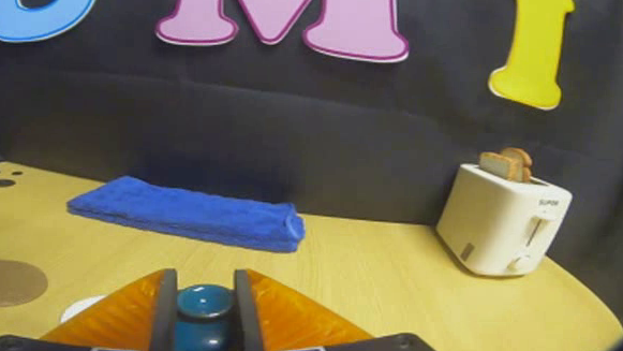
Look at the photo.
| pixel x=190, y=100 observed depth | 469 mm. |
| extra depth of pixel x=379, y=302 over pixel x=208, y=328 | 233 mm. |
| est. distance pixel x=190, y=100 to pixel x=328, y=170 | 255 mm. |
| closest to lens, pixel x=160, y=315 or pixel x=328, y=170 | Pixel x=160, y=315. |
